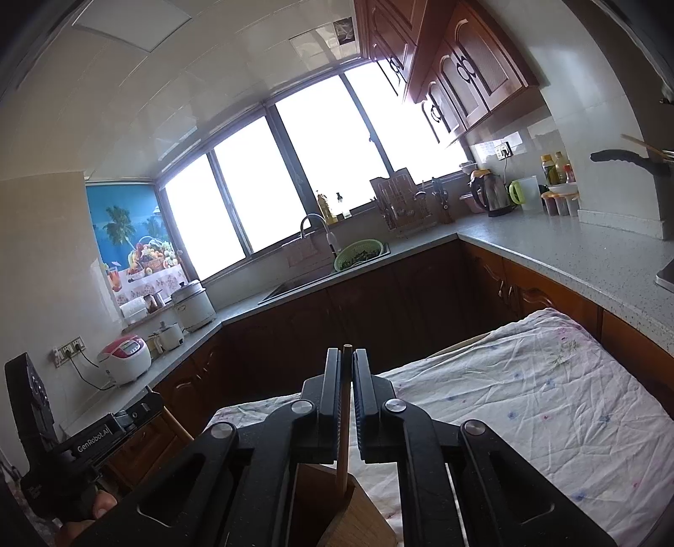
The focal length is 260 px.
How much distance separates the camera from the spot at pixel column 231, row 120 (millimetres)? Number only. 1766
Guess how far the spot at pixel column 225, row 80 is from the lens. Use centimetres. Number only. 119.3
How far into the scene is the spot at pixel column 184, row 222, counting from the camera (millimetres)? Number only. 2140
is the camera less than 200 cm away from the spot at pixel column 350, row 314 Yes.
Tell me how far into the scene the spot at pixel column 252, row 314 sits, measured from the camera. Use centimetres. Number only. 142.7
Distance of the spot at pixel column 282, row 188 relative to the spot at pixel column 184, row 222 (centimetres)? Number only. 108.4
